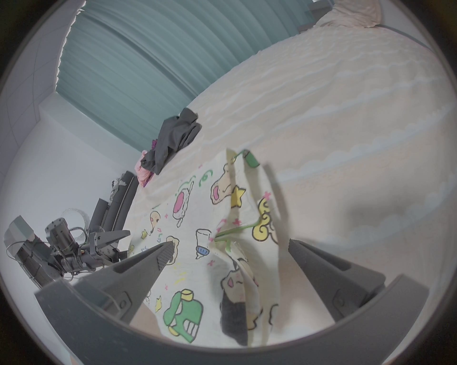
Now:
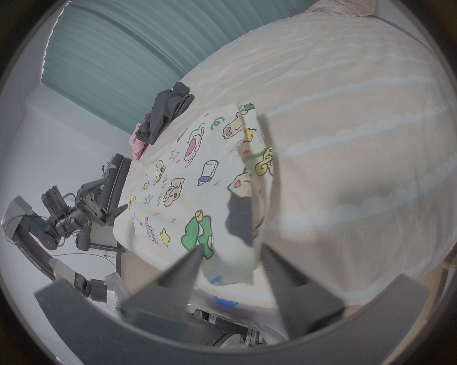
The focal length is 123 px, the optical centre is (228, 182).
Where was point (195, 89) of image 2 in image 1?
[203, 117]
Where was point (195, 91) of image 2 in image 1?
[203, 120]
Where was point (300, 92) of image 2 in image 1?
[336, 141]
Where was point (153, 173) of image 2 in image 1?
[148, 222]
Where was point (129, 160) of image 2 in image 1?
[139, 178]
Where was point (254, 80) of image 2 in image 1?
[270, 115]
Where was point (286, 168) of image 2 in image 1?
hidden
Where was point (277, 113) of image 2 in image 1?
[305, 177]
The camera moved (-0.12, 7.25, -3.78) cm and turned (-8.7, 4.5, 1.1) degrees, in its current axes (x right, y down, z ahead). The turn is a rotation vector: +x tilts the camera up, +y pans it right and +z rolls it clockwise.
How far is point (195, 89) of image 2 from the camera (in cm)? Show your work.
Match in image 1: (203, 117)
Lens distortion: too large to triangulate
Depth ≈ 44.0 cm
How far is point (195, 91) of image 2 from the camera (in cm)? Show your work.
Match in image 1: (203, 120)
Lens distortion: too large to triangulate
Depth ≈ 41.8 cm
